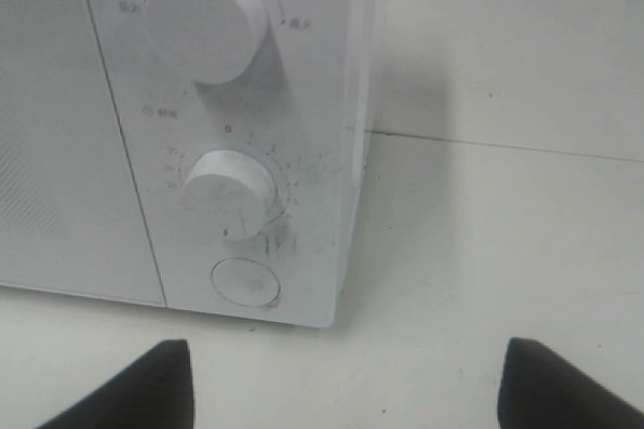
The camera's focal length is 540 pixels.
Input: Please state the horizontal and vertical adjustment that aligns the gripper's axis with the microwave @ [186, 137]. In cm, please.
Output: 6.3 cm to the left, 3.1 cm up.
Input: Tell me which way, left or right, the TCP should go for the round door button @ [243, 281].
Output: Left.
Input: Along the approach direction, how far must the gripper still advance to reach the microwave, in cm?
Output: 12.2 cm.
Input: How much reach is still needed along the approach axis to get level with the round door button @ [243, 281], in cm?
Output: 14.8 cm.
